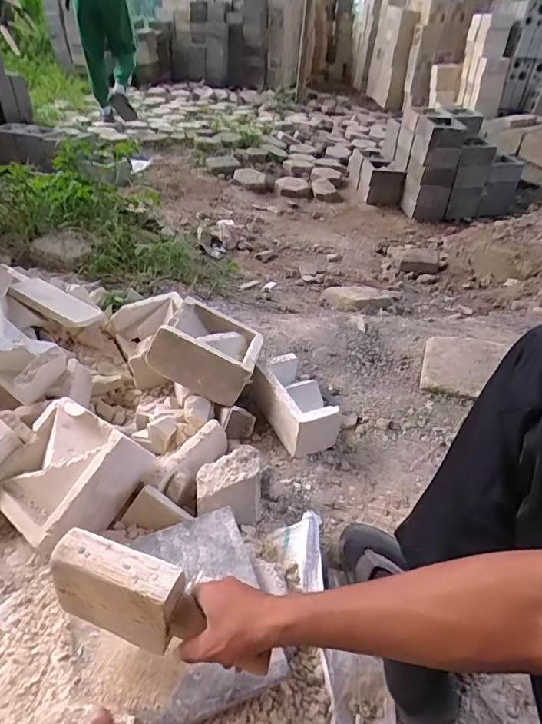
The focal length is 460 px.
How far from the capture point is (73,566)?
48.8cm

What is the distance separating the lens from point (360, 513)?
81.5cm

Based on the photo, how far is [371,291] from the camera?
1.746 meters

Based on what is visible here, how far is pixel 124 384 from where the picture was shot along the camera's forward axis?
41.59 inches

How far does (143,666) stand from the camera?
554 millimetres

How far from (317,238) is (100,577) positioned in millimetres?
2059

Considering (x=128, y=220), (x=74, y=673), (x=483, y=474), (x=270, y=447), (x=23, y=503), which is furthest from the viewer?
(x=128, y=220)

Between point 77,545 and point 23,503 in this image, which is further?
point 23,503

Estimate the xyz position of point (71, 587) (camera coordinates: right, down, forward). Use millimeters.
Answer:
(-222, 252, 511)

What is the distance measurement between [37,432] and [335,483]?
0.552m

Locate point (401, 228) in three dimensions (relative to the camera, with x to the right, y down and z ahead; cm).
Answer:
(73.8, -75.5, 259.5)

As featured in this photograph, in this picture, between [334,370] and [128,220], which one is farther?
[128,220]

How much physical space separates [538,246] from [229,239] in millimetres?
1287

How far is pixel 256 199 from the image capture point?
256.4cm

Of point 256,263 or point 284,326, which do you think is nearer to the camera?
point 284,326

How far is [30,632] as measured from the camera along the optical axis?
23.72 inches

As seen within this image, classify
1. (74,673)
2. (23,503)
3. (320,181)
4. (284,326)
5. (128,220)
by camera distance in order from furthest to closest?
1. (320,181)
2. (128,220)
3. (284,326)
4. (23,503)
5. (74,673)

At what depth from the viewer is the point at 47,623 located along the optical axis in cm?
61.1

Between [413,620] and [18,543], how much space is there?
2.097 ft

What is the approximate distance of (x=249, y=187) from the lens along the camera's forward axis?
104.39 inches

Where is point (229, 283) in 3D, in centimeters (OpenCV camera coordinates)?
(-16.4, -30.8, 179.2)

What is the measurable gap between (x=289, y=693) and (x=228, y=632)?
0.198 metres

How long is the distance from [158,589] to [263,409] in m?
0.544
